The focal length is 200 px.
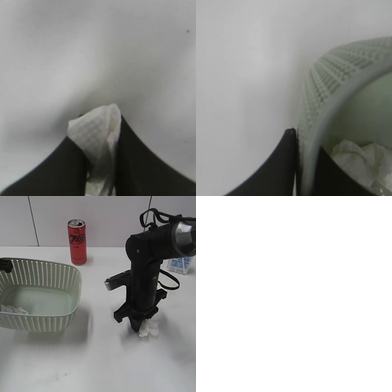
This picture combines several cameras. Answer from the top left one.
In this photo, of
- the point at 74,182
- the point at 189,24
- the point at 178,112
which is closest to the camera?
the point at 74,182

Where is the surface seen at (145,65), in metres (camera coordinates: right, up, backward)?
(0.023, 0.016, -0.097)

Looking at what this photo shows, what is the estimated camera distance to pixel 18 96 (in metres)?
0.110

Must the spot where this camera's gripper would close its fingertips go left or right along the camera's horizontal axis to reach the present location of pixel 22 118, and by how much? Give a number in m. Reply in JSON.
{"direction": "left", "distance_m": 0.045}

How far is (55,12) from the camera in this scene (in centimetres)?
8.5

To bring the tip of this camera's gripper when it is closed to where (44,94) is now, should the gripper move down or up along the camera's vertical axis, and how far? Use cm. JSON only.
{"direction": "up", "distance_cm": 2.3}

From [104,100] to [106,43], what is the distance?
32mm

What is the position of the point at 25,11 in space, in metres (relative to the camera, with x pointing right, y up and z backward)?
(-0.031, 0.037, -0.086)

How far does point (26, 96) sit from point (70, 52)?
0.036 m

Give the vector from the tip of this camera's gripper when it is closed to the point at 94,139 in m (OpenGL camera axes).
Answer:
(-0.004, 0.002, 0.028)

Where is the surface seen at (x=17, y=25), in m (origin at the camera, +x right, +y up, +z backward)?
(-0.036, 0.032, -0.090)

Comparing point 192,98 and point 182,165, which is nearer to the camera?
point 192,98

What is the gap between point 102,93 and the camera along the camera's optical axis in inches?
4.20

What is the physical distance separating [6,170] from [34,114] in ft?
0.169

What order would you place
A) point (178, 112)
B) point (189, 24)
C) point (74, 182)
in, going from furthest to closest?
point (178, 112) → point (189, 24) → point (74, 182)

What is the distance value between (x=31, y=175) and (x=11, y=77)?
0.056 meters

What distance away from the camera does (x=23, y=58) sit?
0.098m

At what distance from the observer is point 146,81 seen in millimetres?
102

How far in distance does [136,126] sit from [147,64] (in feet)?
0.128

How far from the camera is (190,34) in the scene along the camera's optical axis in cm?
8.7

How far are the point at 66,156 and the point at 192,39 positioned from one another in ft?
0.242

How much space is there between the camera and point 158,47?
0.301 feet

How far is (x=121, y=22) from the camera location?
86mm

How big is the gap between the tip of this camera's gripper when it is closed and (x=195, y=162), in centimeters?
6.4

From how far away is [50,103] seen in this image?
0.111 metres

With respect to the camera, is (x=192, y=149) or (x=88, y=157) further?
(x=192, y=149)

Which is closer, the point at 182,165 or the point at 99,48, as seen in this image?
the point at 99,48
